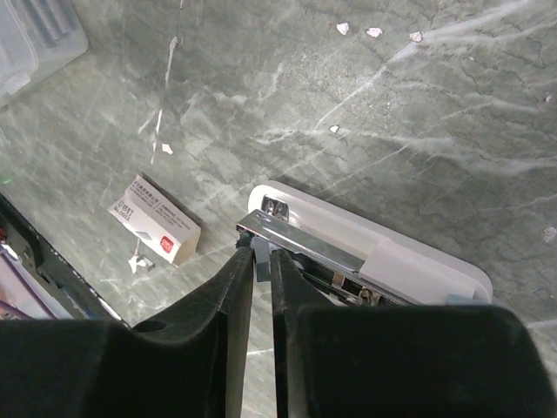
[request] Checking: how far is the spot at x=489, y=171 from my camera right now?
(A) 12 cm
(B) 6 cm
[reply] (A)
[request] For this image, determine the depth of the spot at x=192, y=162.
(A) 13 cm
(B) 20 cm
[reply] (B)
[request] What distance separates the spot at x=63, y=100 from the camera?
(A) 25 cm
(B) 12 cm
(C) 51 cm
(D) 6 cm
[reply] (A)
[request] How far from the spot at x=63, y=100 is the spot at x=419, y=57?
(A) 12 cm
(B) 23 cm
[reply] (B)
